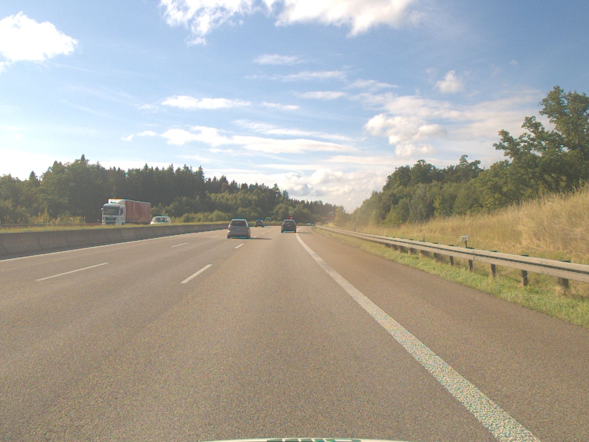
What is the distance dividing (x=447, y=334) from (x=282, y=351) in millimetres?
2511

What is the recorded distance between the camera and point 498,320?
9.28m

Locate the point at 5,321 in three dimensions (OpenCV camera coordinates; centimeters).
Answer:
(-421, 139, 857)

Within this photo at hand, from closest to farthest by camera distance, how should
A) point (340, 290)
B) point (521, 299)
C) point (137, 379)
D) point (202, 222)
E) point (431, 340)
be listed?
point (137, 379) → point (431, 340) → point (521, 299) → point (340, 290) → point (202, 222)

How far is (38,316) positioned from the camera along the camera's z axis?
8.96 meters

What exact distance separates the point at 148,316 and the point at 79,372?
3.39 m

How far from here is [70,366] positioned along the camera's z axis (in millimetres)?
6046

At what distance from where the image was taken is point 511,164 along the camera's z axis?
62485 millimetres

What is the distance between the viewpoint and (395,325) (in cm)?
874

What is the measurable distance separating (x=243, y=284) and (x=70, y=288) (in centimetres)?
386

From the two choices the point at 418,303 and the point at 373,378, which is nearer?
the point at 373,378

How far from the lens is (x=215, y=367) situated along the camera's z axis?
614 cm

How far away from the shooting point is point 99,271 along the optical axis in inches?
660

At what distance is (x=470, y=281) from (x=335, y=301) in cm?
496

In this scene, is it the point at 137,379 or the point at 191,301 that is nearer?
the point at 137,379

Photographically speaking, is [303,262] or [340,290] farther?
[303,262]

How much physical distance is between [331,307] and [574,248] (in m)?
10.9

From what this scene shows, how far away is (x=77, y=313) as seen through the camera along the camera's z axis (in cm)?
948

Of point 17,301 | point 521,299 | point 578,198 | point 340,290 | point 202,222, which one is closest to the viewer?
point 17,301

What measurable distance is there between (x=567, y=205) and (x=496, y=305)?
11432 mm

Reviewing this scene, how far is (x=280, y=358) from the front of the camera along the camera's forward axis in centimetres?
653

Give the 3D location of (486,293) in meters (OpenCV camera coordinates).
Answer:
(4.10, 1.47, 12.78)

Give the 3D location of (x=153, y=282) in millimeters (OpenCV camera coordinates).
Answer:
(-3378, 1399, 14175)
